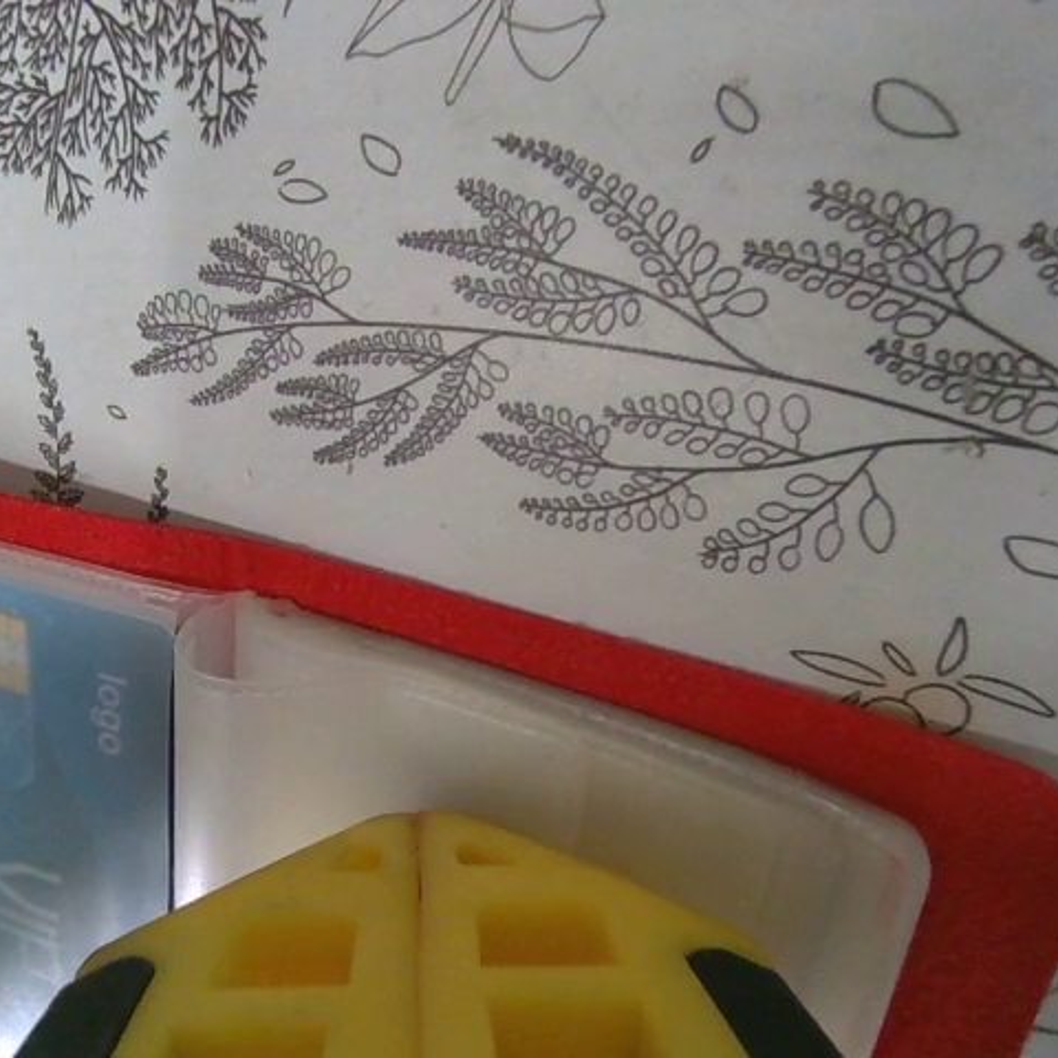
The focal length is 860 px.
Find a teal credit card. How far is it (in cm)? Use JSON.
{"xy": [12, 695], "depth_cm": 11.6}
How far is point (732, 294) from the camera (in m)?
0.075
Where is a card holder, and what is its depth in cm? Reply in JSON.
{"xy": [320, 726], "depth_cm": 9.8}
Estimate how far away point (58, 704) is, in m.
0.113
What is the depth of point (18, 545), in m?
0.113
